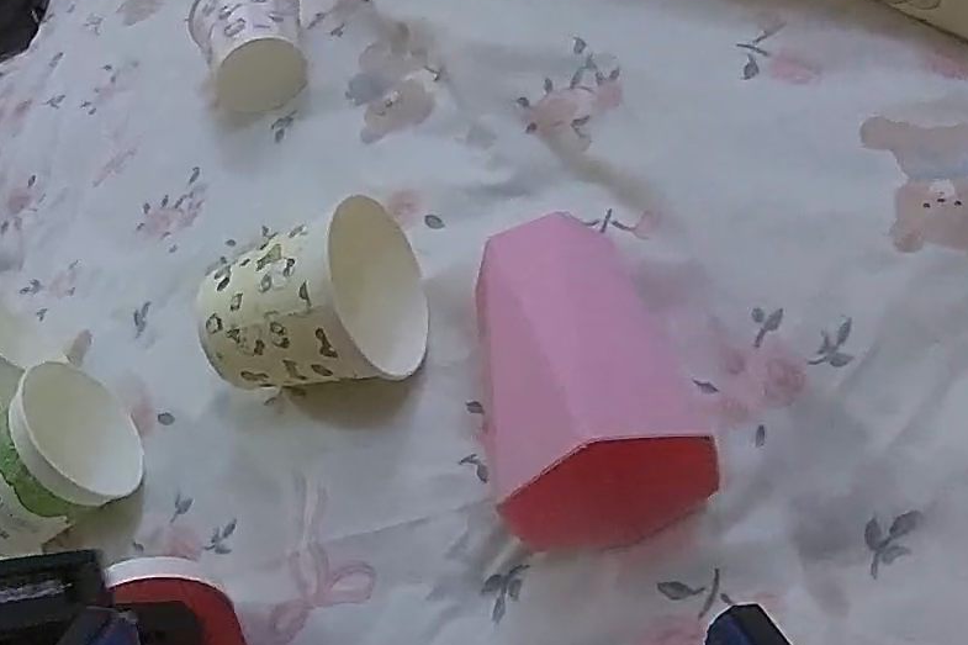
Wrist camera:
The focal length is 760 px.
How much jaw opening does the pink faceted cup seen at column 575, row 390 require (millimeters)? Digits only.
57

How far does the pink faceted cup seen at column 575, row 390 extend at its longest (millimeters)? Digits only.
110

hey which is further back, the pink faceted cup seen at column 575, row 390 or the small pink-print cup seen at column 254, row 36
small pink-print cup

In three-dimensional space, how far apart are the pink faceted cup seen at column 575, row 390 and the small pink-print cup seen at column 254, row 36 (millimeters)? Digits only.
300

